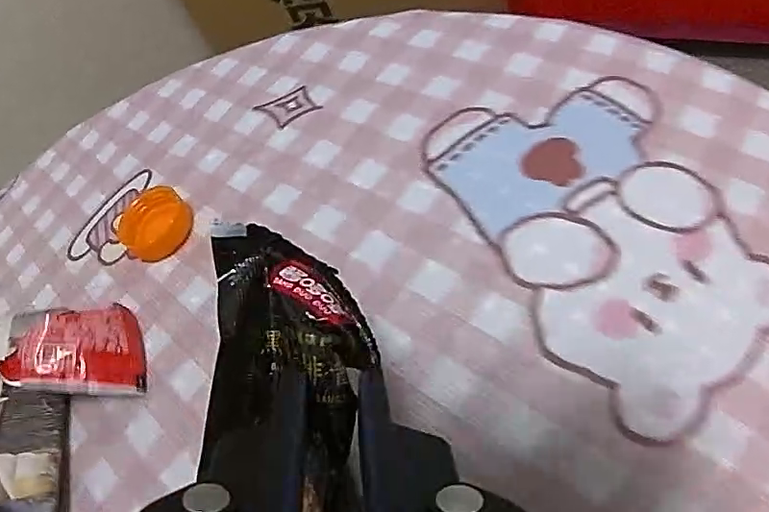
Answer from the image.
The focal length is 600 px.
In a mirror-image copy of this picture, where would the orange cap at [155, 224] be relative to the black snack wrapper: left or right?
Right
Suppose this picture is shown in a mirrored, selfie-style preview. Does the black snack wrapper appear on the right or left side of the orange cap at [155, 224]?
Left
